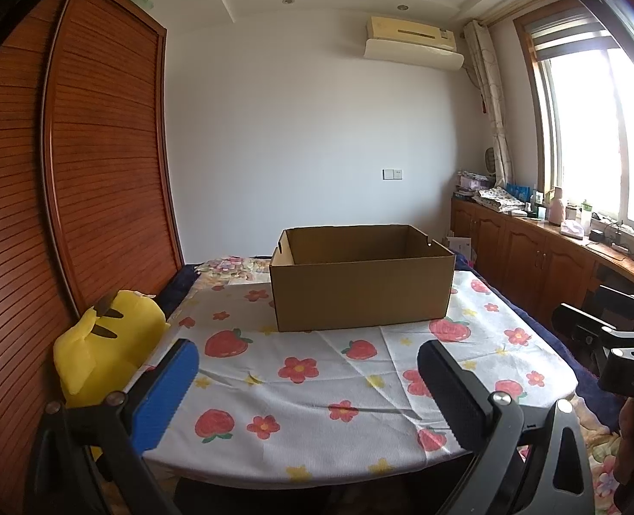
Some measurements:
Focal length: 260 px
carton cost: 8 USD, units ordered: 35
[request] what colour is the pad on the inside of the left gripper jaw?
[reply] blue
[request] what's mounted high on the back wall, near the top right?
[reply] an air conditioner
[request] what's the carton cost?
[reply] 8 USD
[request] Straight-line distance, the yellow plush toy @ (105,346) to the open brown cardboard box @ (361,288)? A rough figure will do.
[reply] 0.6 m
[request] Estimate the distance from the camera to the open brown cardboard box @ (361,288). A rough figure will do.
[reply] 0.4 m
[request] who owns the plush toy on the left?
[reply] Can't tell who owns it from the photo.
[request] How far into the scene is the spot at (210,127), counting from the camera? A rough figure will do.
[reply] 1.8 m
